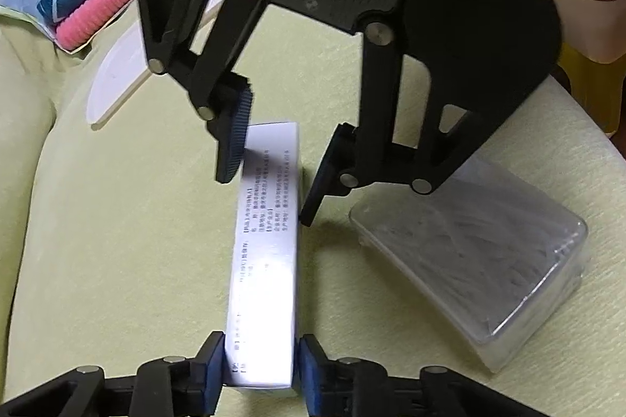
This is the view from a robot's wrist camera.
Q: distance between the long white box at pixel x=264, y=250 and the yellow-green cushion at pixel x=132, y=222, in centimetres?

17.8cm

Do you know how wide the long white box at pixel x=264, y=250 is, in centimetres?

2.4cm

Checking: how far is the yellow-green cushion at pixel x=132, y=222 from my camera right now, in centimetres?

29.4cm

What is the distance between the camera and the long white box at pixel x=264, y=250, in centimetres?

15.0cm

